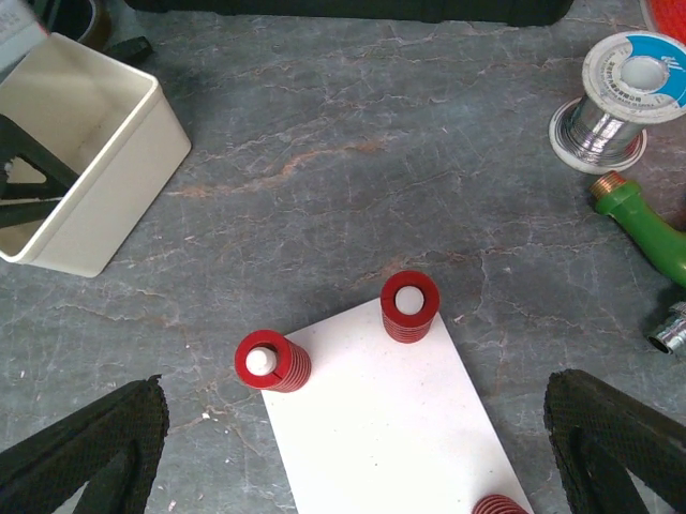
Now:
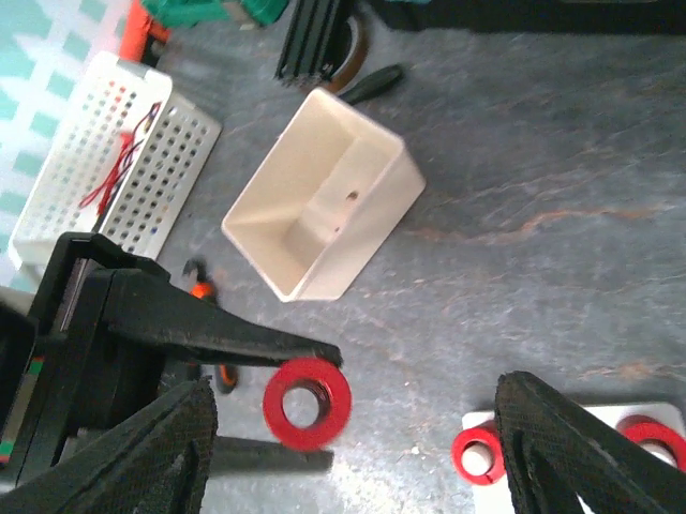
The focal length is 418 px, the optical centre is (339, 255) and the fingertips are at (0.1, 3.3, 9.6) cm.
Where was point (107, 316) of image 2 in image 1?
out of view
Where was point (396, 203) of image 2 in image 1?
[158, 162]
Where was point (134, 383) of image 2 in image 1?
out of view
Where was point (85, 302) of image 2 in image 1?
out of view
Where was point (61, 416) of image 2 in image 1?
out of view
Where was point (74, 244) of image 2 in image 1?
out of view
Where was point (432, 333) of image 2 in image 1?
[209, 286]
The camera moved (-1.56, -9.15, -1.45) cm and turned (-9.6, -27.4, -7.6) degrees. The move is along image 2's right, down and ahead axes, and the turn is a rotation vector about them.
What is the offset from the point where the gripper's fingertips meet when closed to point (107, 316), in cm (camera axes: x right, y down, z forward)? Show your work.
Same point in image 1: out of view, so can't triangulate
Depth by eye ≈ 14.1 cm
Right of the camera = (x - centre x) × depth / focal length = (107 - 339) × 14.1 / 418 = -7.8 cm
Down from the camera = (y - centre y) × depth / focal length = (316 - 255) × 14.1 / 418 = 2.1 cm
Offset = (right, down, depth) - fingertips = (-7.8, 2.1, 14.1) - (0.1, 3.3, 9.6) = (-7.9, -1.2, 4.5) cm
Between the fingers? no
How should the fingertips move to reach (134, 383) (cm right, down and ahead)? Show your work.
Same point in image 1: out of view, so can't triangulate
Depth by eye ≈ 15.1 cm
Right of the camera = (x - centre x) × depth / focal length = (134 - 339) × 15.1 / 418 = -7.4 cm
Down from the camera = (y - centre y) × depth / focal length = (383 - 255) × 15.1 / 418 = 4.6 cm
Offset = (right, down, depth) - fingertips = (-7.4, 4.6, 15.1) - (0.1, 3.3, 9.6) = (-7.5, 1.3, 5.5) cm
Between the fingers? no
